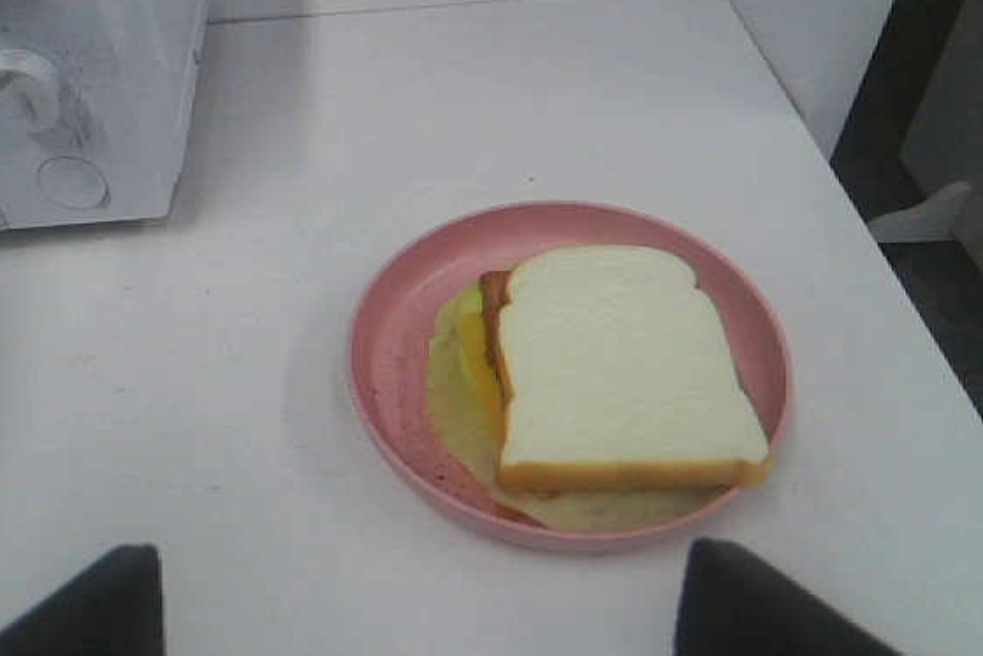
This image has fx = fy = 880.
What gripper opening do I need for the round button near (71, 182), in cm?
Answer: 3.5 cm
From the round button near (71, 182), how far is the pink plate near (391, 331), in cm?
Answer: 19.8 cm
